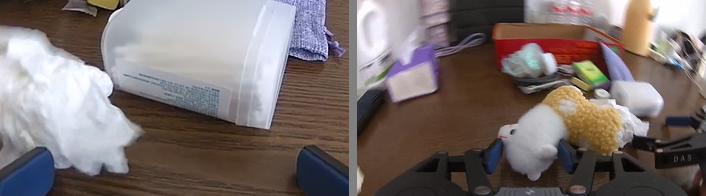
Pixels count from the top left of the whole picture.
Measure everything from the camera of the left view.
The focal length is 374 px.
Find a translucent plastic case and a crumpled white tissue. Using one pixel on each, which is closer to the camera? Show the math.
Translucent plastic case: at (201, 53), depth ≈ 16.5 cm
Crumpled white tissue: at (55, 98), depth ≈ 12.5 cm
Compare the depths: 12.5 < 16.5
Closer to the camera: crumpled white tissue
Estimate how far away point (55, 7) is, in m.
0.267
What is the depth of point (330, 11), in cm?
26.6
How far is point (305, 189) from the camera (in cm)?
12.5
